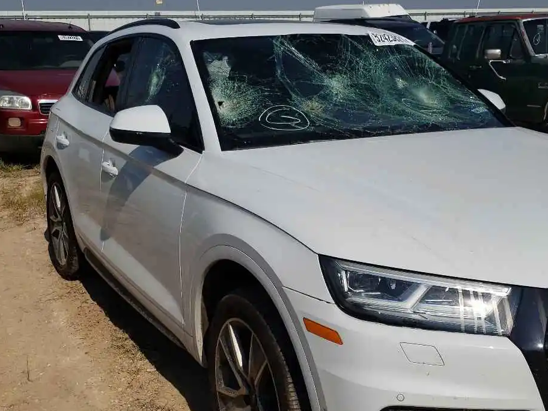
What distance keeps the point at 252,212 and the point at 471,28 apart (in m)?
8.58

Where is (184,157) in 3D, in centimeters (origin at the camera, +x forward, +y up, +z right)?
(315, 20, -37)

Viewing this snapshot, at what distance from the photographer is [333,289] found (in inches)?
87.7

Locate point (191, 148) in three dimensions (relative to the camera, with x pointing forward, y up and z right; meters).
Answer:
(3.17, 0.24, -0.34)

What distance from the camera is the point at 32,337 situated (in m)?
4.53

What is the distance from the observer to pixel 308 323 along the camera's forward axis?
7.46ft

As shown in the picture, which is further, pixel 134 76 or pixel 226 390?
pixel 134 76

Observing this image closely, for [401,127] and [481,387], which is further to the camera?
[401,127]

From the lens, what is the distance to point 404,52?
409 cm

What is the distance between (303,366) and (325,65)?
5.94 ft

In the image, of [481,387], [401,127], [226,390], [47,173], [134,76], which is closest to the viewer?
[481,387]

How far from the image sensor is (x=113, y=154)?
3.87 meters

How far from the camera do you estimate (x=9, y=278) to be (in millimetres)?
5564

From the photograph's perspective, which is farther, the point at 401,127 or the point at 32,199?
the point at 32,199

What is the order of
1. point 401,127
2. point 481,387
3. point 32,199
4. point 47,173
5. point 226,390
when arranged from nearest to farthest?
1. point 481,387
2. point 226,390
3. point 401,127
4. point 47,173
5. point 32,199

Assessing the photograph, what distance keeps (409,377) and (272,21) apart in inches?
96.5

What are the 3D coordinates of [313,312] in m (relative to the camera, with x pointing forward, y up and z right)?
(2.25, -0.32, 0.12)

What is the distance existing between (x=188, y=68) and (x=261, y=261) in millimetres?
1276

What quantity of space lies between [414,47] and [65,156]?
2233 millimetres

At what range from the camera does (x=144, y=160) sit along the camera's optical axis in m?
3.46

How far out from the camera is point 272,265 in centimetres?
242

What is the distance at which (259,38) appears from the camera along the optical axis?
369cm

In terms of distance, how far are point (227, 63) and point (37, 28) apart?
7903 millimetres
